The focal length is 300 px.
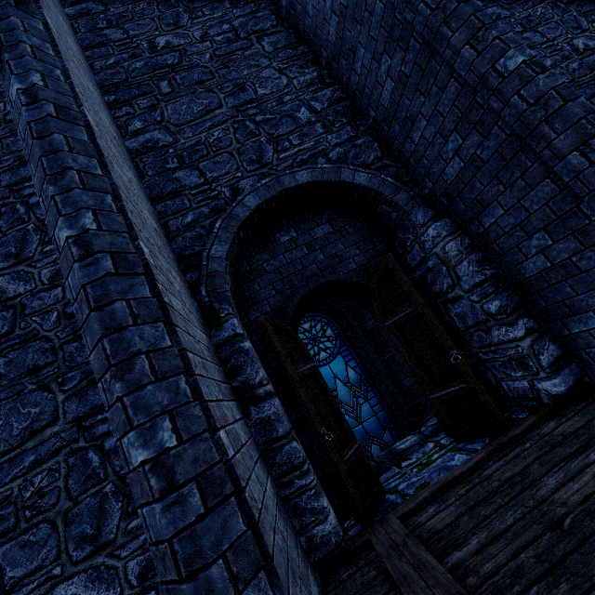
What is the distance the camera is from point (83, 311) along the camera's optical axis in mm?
1883

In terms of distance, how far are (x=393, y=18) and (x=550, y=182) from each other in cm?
269

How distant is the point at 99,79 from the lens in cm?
494

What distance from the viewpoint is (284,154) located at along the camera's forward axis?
4562 millimetres

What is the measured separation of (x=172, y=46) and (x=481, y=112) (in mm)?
5280

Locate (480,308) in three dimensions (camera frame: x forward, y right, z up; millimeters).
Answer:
(3814, 2342, -137)

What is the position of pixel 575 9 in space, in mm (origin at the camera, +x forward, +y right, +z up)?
(6070, 5681, 5871)

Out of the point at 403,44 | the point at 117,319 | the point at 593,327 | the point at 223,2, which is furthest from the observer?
the point at 223,2

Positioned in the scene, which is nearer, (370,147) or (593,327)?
(593,327)

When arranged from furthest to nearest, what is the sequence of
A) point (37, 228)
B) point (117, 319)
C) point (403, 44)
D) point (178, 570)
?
point (37, 228) → point (403, 44) → point (117, 319) → point (178, 570)

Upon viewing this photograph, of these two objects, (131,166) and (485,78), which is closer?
(485,78)

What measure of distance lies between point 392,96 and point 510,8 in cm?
463

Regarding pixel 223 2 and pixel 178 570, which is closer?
pixel 178 570

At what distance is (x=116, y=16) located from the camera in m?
5.48

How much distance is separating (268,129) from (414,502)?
5343 mm

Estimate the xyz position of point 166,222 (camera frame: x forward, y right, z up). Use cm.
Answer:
(410, -180, 103)

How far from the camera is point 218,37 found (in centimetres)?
539

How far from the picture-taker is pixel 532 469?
267 centimetres

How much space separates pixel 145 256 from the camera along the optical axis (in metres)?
2.20

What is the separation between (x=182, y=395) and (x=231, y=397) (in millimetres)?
1179

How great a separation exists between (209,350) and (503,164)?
11.9ft

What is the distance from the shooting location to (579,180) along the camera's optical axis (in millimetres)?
2619

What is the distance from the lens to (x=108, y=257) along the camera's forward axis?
1.96 meters
